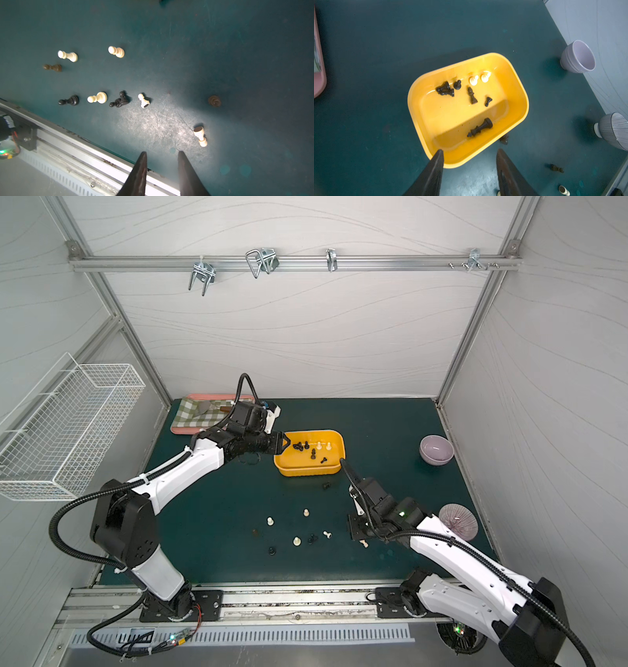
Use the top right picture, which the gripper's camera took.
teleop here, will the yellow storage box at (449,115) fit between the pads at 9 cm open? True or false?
false
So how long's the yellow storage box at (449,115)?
24 cm
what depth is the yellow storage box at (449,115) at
26 cm
